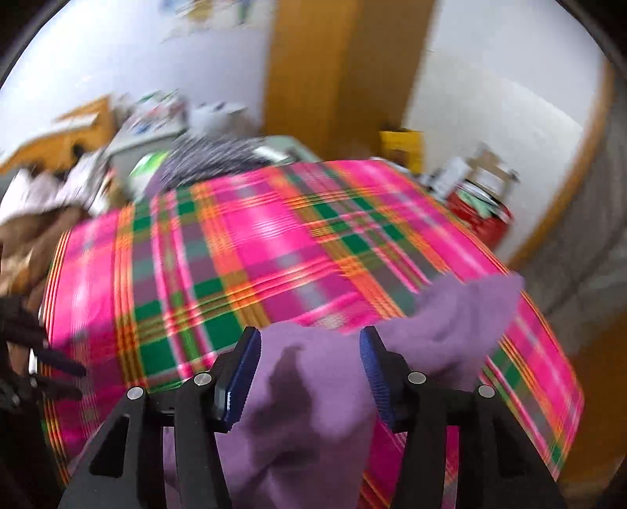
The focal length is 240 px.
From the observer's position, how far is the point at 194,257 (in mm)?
276

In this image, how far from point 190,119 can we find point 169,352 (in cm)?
151.6

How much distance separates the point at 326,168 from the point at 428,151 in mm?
1061

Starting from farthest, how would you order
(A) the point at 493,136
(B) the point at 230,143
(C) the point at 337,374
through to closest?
(A) the point at 493,136 → (B) the point at 230,143 → (C) the point at 337,374

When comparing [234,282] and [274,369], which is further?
[234,282]

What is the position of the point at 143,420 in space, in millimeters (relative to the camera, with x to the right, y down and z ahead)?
(-52, 46, 49)

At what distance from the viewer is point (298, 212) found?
35.6 cm

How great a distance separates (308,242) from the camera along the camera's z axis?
0.32m

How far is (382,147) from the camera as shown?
1290 mm

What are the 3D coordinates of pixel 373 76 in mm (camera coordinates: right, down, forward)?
(290, -932, 868)

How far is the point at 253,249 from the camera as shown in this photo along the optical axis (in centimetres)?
29.6

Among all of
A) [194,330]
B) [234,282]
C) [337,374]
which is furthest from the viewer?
[234,282]

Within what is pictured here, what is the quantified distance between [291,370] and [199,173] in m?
0.51

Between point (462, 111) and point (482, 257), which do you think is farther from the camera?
point (462, 111)

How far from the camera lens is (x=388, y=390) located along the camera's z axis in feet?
0.24

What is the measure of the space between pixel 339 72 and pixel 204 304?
107.3 cm

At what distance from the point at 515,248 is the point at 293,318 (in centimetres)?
123.6

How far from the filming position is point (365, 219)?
1.216ft

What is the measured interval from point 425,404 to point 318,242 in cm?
27.4

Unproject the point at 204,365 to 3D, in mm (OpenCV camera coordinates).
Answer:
(-102, 90, 198)

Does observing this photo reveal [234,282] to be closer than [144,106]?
Yes

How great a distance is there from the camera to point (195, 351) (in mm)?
204

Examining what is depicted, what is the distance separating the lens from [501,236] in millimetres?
899
